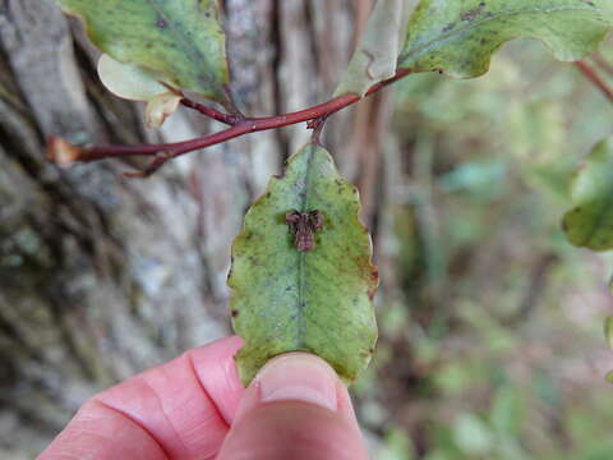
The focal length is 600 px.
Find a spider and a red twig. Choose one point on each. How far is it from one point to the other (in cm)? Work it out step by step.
Spider: pixel (304, 228), depth ≈ 13.5 cm
Red twig: pixel (208, 139), depth ≈ 12.7 cm
Offset in the image plane ≈ 2.7 cm
Depth offset = 13.5 - 12.7 = 0.8 cm
Straight-line distance = sqrt(offset in the image plane^2 + depth offset^2) = sqrt(2.7^2 + 0.8^2) = 2.8 cm
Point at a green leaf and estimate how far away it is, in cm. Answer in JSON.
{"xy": [304, 277], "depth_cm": 13.9}
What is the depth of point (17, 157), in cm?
19.5
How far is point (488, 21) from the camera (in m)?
0.136
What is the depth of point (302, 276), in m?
0.139
